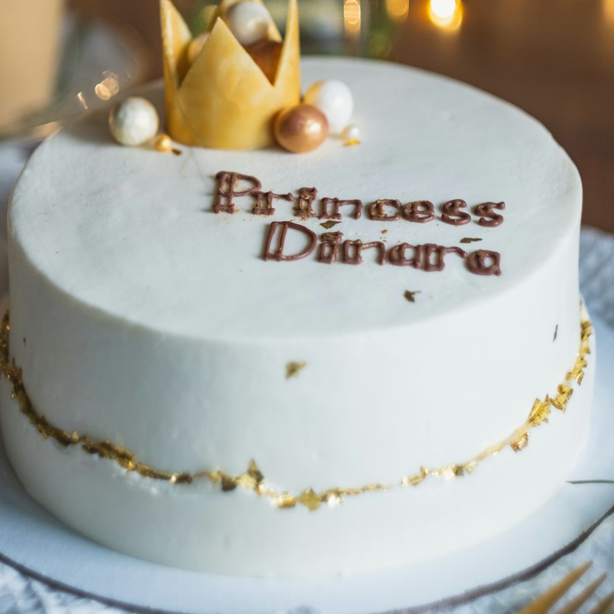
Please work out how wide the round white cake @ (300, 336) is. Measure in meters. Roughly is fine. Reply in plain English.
The real-world width of the round white cake @ (300, 336) is close to 0.17 m.
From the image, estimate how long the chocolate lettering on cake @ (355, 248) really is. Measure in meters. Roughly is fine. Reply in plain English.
The estimated length of the chocolate lettering on cake @ (355, 248) is 0.09 m.
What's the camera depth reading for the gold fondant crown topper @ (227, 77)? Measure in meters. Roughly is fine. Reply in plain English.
In this image, the depth of the gold fondant crown topper @ (227, 77) is roughly 0.67 m.
